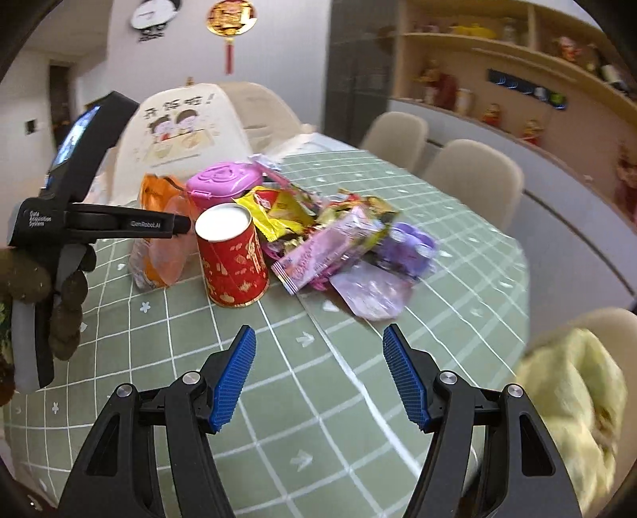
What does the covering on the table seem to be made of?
It seems to be made of fabric or a cloth-like plastic.
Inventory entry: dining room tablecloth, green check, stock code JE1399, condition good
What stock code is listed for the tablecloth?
JE1399
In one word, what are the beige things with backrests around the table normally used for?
Sitting
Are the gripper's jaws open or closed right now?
Open
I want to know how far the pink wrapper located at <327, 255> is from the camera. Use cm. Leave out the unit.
24.0
